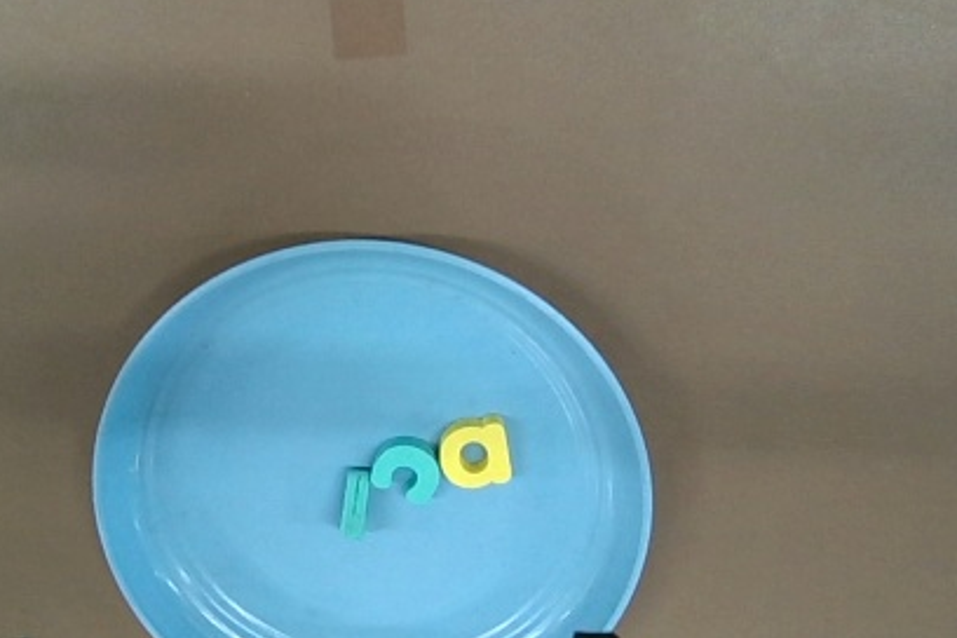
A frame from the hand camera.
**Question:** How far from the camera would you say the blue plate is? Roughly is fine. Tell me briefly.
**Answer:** The camera sees the blue plate at a depth of 36 cm.

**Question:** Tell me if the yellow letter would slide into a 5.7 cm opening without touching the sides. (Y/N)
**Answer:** Y.

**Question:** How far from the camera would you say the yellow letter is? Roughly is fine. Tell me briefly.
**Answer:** The yellow letter is at a depth of 32 cm.

